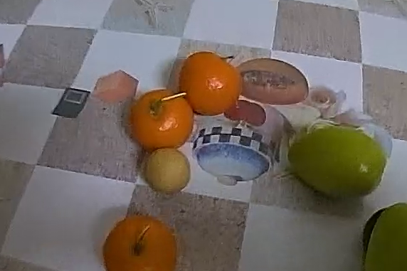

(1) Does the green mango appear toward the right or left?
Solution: Right.
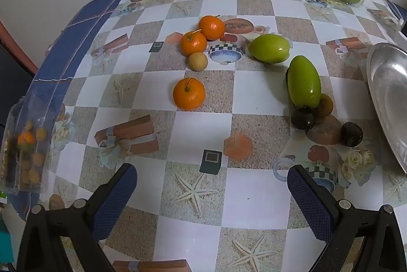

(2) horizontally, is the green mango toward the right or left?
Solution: Right.
